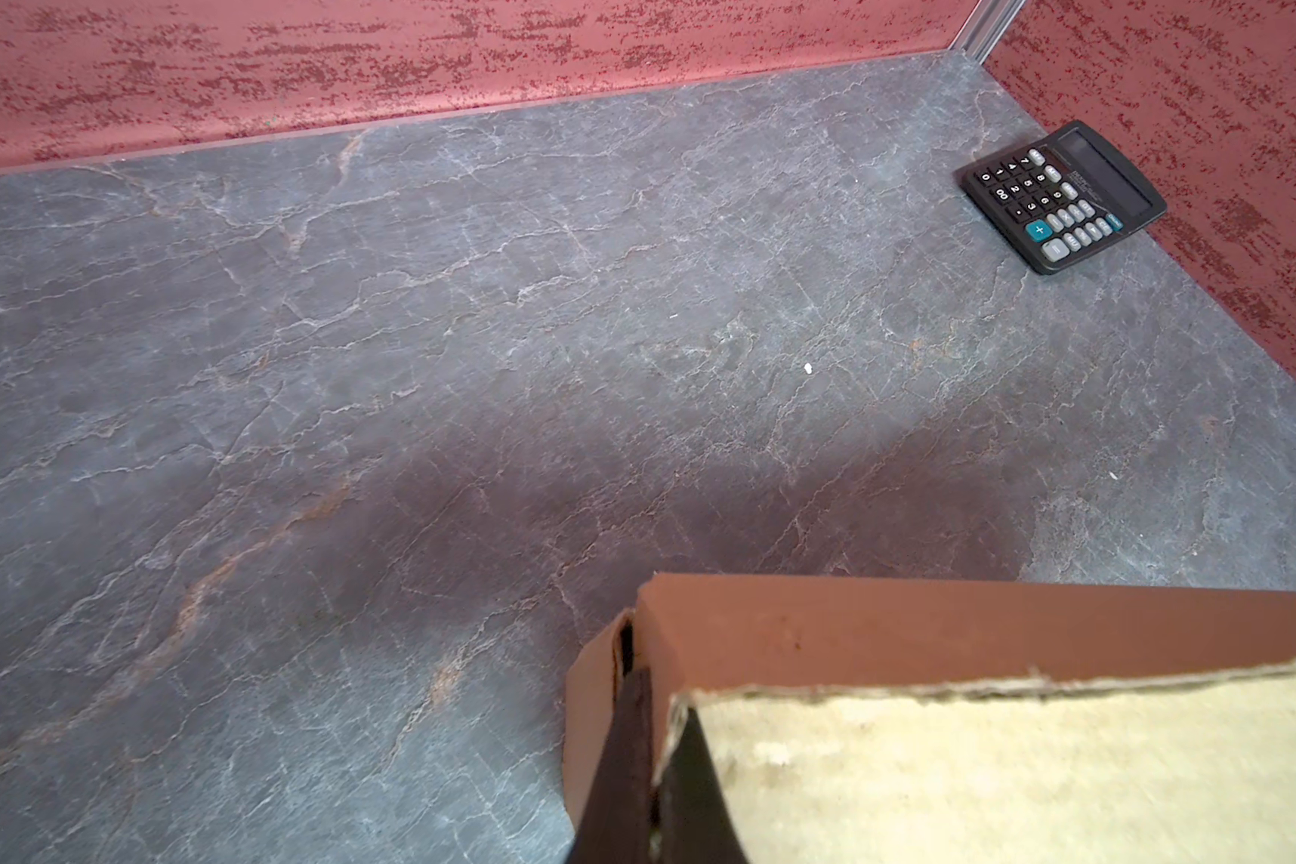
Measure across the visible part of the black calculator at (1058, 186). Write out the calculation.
True size ≈ 12.1 cm
Edge pixels: (1036, 142), (1094, 254)
Apparent size = √((1094 - 1036)² + (254 - 142)²) = 126 px
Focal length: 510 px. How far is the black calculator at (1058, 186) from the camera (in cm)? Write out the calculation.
Depth = focal length × true size / apparent size = 510 × 12.1 / 126 = 49.0 cm
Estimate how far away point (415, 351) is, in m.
0.299
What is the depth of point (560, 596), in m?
0.256
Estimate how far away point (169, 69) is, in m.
0.316
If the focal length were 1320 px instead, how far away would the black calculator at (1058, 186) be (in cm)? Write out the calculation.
Depth = focal length × true size / apparent size = 1320 × 12.1 / 126 = 126.8 cm
